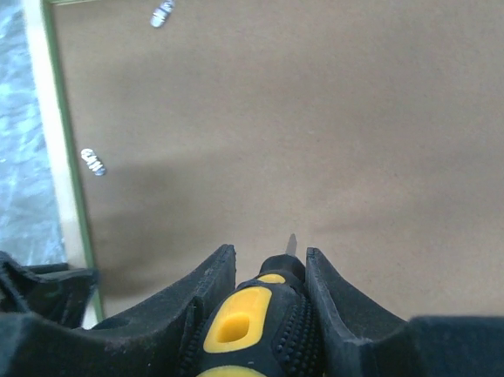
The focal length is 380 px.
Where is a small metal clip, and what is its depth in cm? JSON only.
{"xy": [88, 156], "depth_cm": 29.7}
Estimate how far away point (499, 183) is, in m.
0.307
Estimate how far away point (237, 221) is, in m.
0.302
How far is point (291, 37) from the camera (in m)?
0.288
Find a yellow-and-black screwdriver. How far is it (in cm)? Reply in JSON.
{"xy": [253, 359], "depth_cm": 7.5}
